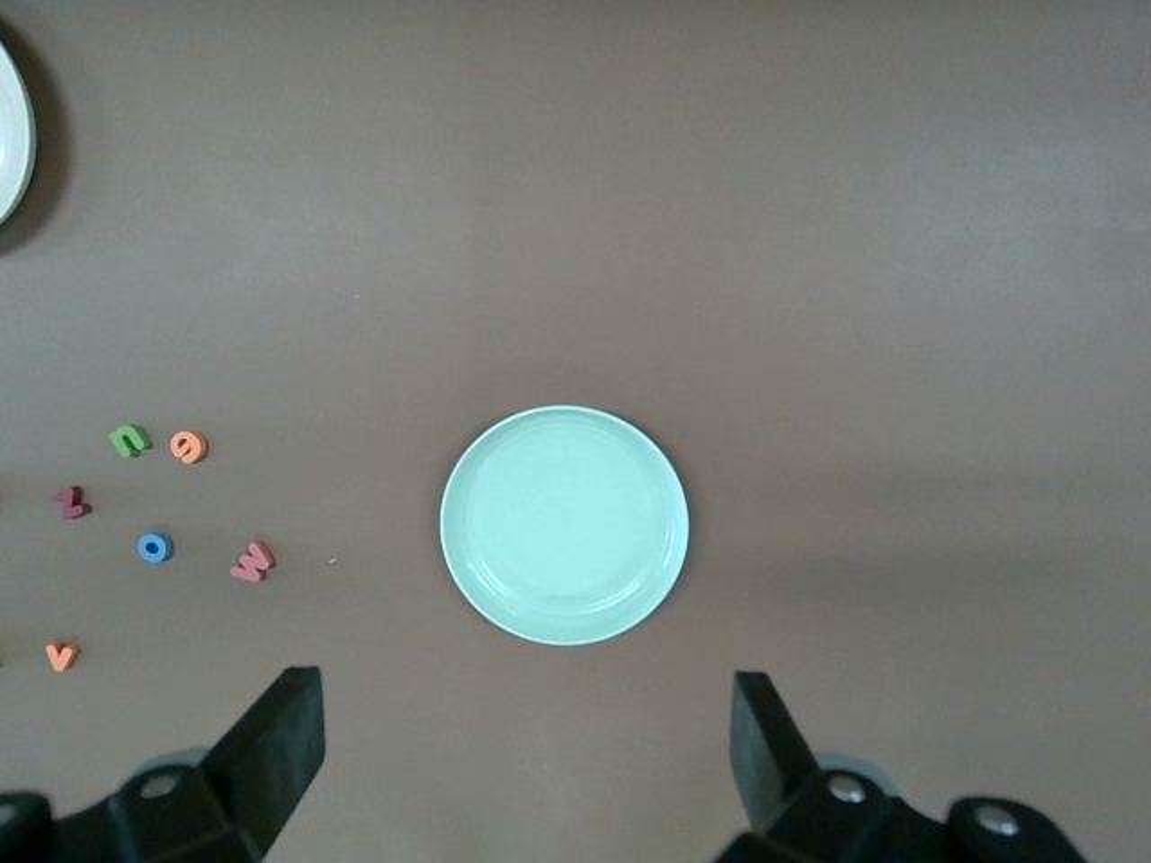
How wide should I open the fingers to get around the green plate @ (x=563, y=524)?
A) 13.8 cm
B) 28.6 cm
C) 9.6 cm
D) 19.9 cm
D) 19.9 cm
